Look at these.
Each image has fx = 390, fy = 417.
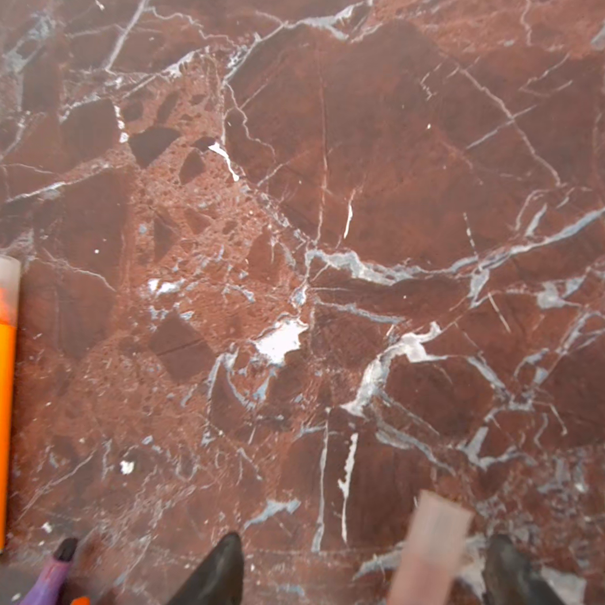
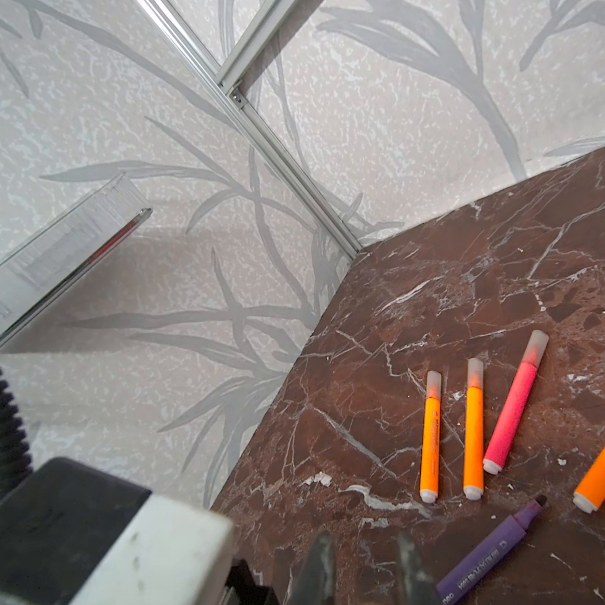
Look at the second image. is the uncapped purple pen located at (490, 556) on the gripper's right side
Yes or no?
Yes.

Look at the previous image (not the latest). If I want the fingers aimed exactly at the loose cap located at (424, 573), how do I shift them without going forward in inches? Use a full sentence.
Aiming the tool tip at the loose cap located at (424, 573) without moving forward requires 0.8 inches to the right and 1.0 inches down.

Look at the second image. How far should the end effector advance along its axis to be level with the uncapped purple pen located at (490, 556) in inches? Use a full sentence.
Counting only the direction the gripper points, the uncapped purple pen located at (490, 556) is ahead of the jaw tips by 4.5 inches.

